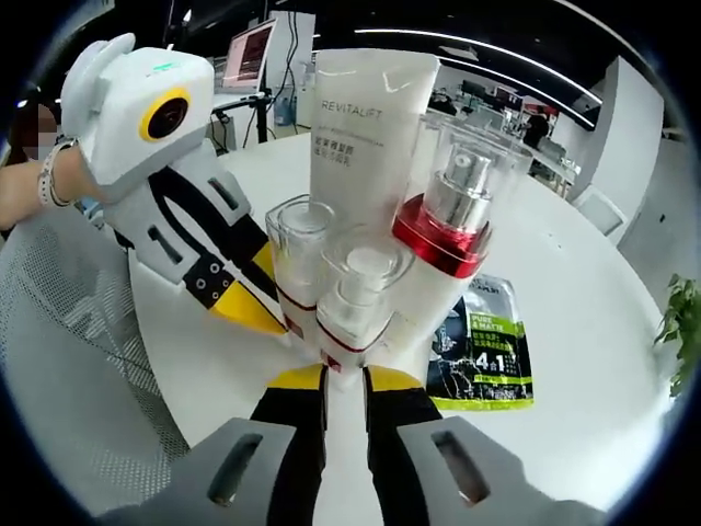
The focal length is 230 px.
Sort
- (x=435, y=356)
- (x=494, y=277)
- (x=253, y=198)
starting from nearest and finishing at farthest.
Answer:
(x=435, y=356) → (x=494, y=277) → (x=253, y=198)

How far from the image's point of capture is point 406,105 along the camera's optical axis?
0.208 ft

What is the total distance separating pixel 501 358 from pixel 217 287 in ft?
0.766

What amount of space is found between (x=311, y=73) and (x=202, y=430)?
3930mm

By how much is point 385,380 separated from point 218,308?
8.9 centimetres

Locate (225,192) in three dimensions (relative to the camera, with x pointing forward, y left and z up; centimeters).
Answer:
(12.6, 7.6, 4.5)

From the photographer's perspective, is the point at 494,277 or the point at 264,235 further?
the point at 494,277

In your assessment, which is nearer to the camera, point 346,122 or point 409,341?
point 346,122

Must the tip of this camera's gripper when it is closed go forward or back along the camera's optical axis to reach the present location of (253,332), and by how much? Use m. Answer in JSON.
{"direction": "forward", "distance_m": 0.049}

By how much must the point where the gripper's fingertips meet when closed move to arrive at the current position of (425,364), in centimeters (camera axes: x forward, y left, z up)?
(4.1, -5.2, -2.6)

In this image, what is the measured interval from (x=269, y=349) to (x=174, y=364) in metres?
0.089

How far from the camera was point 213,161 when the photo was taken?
0.121 meters

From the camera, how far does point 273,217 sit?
0.083 meters

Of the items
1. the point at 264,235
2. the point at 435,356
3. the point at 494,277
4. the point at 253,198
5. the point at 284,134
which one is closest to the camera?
the point at 264,235

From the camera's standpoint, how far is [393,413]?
0.226ft

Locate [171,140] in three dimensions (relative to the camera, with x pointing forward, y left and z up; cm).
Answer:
(7.9, 8.7, 6.1)

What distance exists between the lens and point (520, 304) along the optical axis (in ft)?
0.720

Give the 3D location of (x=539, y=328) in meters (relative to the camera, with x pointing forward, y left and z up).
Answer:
(0.194, -0.225, -0.075)

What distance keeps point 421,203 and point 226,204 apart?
0.112 meters

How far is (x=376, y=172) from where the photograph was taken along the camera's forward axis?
8.3cm

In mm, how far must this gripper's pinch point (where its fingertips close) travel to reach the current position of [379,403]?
52

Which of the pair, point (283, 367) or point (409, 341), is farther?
point (283, 367)

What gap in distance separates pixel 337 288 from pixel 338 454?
0.125 meters

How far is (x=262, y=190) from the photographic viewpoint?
1.119ft

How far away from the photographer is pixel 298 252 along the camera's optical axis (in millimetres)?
81

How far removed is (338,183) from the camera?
9.7cm

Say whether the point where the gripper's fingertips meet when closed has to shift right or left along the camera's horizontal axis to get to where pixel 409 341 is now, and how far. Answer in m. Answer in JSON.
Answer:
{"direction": "right", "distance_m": 0.020}
